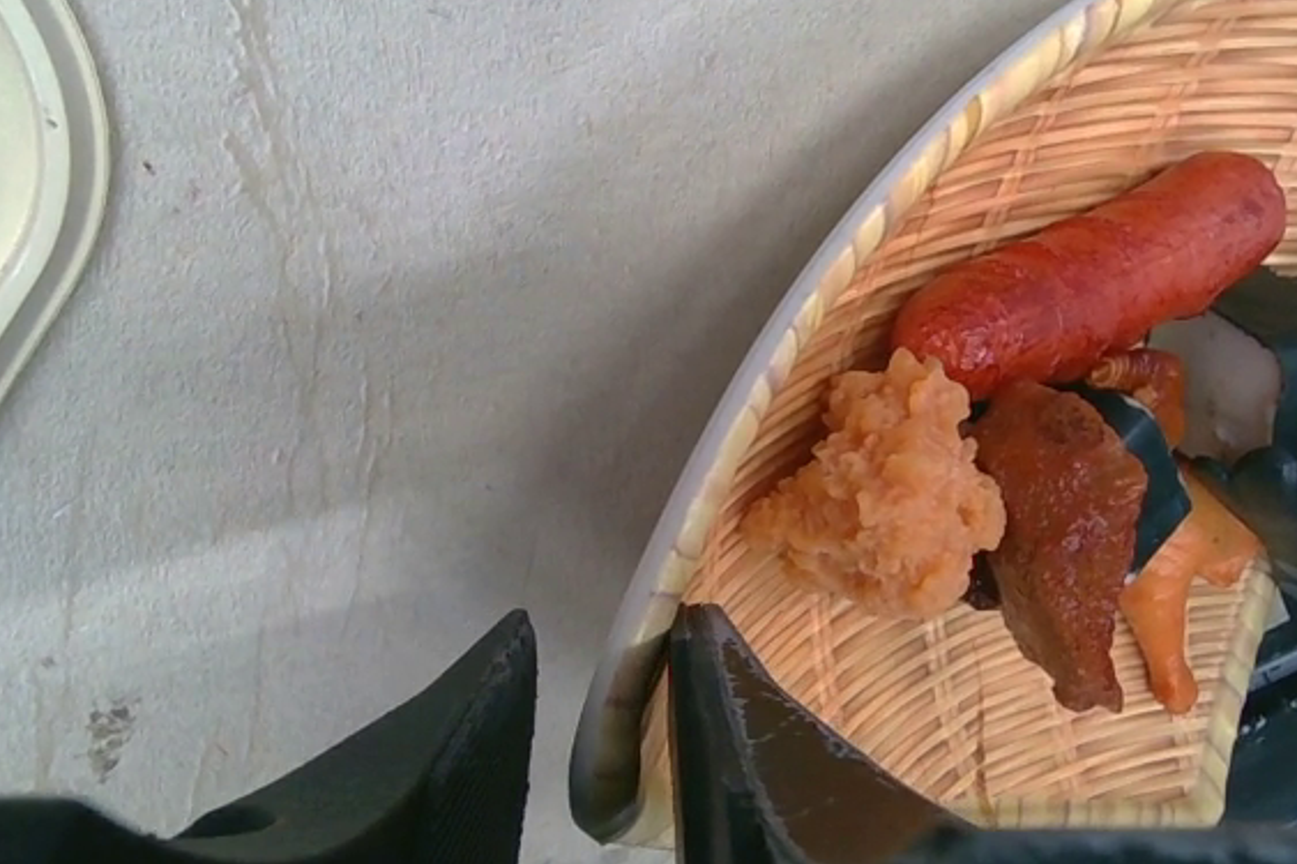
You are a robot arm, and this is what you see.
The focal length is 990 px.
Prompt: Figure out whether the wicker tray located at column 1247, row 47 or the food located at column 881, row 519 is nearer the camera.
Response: The food is the nearer one.

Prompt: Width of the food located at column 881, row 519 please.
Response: It measures about 3.2 cm.

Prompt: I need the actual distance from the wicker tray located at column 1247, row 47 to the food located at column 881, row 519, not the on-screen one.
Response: 12.5 cm or so.

